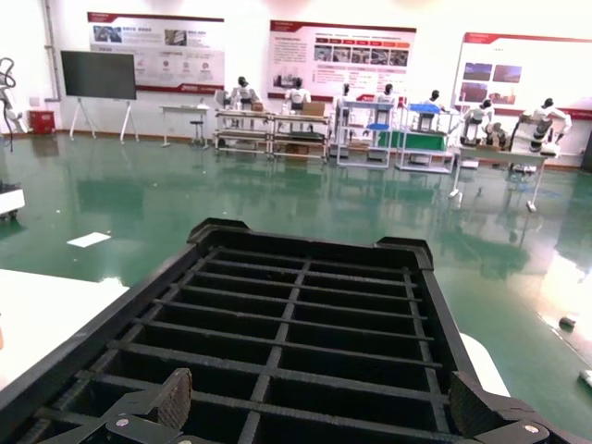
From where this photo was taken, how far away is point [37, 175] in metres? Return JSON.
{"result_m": 4.30}
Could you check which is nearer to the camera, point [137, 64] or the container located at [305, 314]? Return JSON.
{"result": "container located at [305, 314]"}
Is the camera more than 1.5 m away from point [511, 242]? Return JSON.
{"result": true}
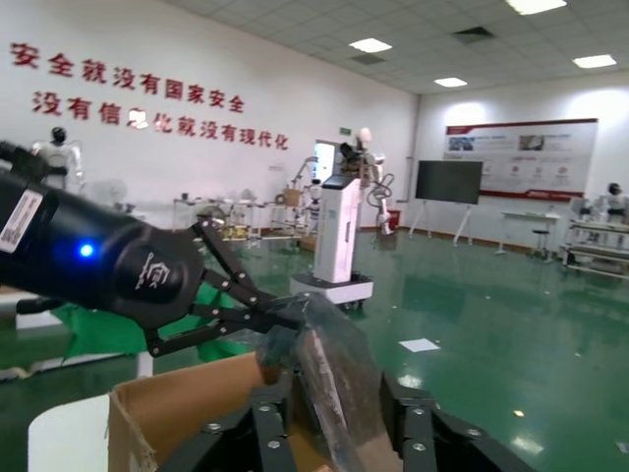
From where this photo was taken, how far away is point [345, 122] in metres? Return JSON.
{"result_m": 7.34}
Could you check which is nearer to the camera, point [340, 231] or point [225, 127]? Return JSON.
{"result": "point [340, 231]"}
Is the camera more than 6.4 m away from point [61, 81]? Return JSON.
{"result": false}
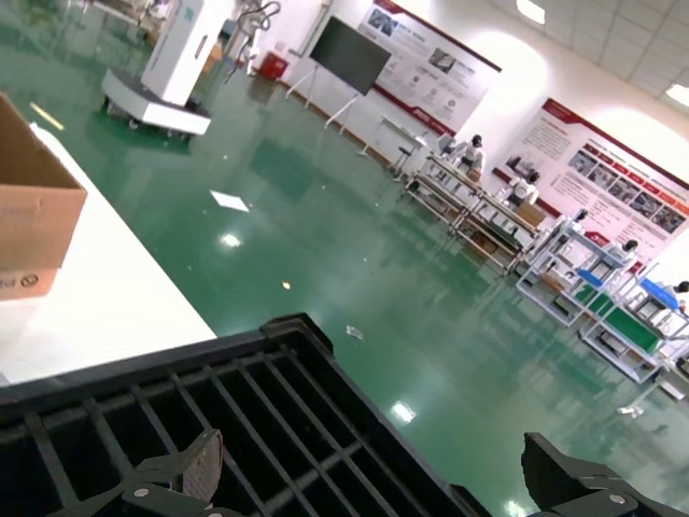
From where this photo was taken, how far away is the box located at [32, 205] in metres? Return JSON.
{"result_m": 0.45}
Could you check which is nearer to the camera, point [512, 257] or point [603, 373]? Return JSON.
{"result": "point [603, 373]"}
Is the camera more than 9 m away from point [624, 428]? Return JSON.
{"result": false}
